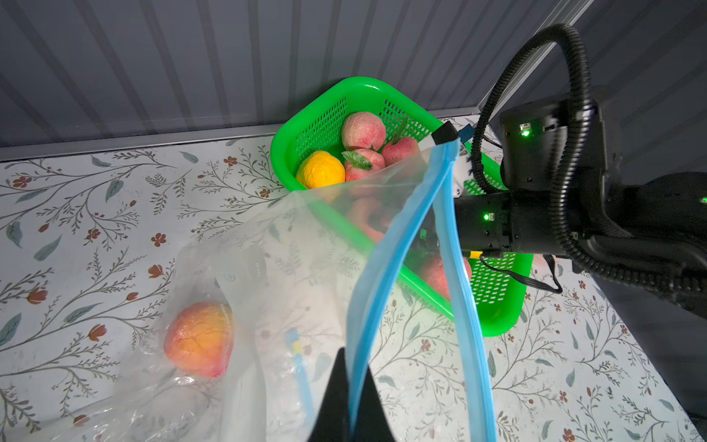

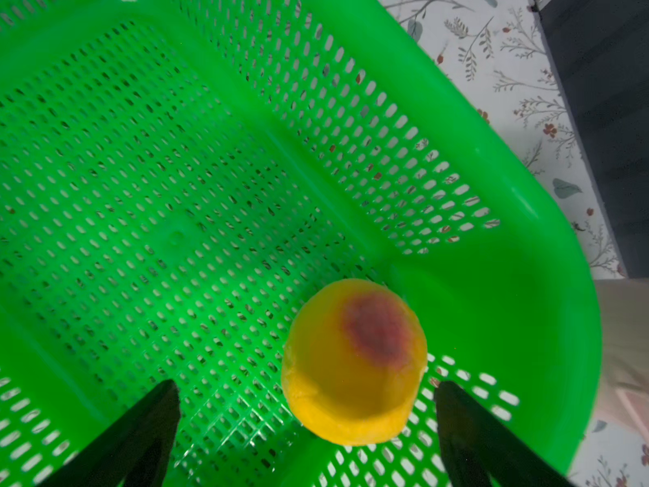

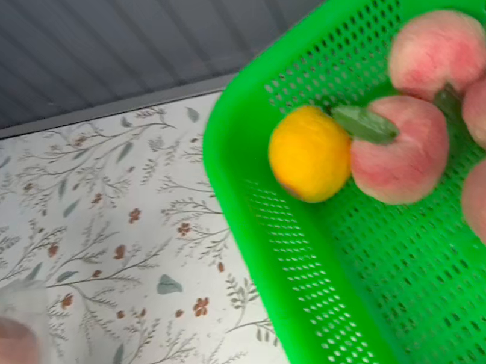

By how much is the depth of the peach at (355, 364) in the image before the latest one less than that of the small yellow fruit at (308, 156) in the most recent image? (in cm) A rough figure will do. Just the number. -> 18
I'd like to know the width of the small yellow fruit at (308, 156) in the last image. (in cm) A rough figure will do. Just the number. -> 7
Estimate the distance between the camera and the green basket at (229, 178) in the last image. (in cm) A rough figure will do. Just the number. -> 29
